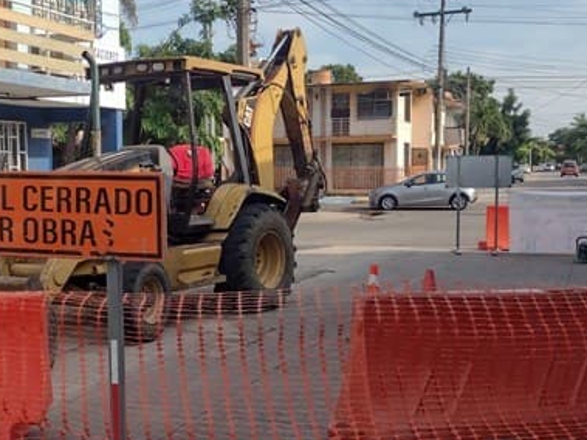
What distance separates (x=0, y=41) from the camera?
14.3 metres

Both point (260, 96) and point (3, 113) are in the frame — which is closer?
point (260, 96)

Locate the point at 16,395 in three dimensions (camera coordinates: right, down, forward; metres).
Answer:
(-1.70, 1.08, 5.22)

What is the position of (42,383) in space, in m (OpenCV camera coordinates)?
(-1.56, 1.02, 5.30)

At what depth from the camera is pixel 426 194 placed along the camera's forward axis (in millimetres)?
34518

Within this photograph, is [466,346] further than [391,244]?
No

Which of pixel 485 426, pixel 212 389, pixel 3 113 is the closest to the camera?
pixel 485 426

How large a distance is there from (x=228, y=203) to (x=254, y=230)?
0.44 metres

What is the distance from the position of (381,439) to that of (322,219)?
25.4 m

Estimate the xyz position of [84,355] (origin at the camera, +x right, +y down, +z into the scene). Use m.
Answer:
(-1.92, 1.24, 7.84)

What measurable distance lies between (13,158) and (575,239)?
11.0m

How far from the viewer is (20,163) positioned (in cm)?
1657

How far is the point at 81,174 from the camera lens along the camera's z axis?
393 cm

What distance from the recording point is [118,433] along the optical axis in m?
3.89

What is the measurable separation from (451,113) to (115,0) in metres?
60.1

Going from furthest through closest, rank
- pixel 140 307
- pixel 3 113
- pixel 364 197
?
pixel 364 197, pixel 3 113, pixel 140 307

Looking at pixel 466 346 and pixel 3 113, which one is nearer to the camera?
pixel 466 346

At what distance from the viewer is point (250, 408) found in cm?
617

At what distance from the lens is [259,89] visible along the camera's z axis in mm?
11132

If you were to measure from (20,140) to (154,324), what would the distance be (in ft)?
31.1

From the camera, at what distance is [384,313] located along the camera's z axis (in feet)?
17.1

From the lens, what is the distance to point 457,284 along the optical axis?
43.0ft

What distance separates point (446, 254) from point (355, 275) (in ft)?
12.3
